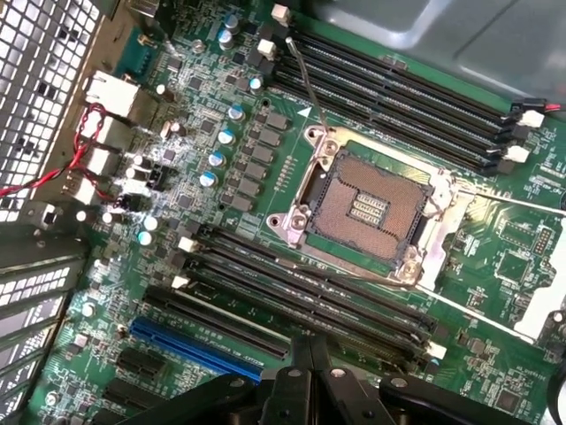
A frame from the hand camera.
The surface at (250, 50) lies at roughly 21 centimetres from the camera.
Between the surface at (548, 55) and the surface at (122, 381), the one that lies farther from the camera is the surface at (122, 381).
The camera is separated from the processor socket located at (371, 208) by 20 centimetres.
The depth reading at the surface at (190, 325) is 21 centimetres.
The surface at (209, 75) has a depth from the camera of 21 centimetres.
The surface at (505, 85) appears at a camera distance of 19 centimetres.
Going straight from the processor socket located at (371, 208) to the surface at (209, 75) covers 12 centimetres.
